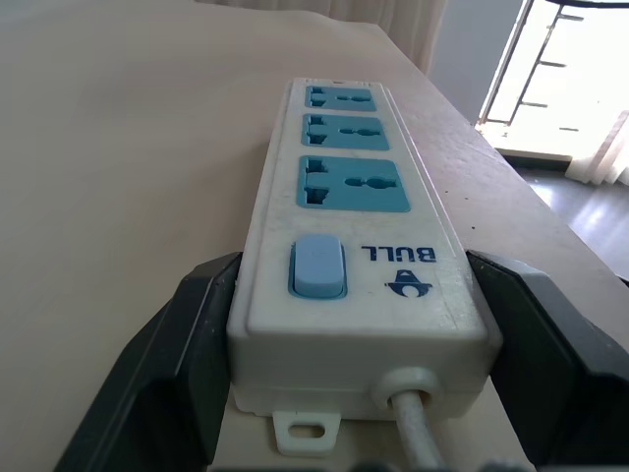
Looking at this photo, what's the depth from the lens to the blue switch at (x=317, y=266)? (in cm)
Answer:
approx. 8.7cm
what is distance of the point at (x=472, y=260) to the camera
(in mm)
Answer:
approx. 97mm
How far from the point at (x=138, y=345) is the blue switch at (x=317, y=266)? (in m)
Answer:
approx. 0.039m
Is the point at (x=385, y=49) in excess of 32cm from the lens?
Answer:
yes
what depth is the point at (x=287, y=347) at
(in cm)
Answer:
approx. 7.9cm
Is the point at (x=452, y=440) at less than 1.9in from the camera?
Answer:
no
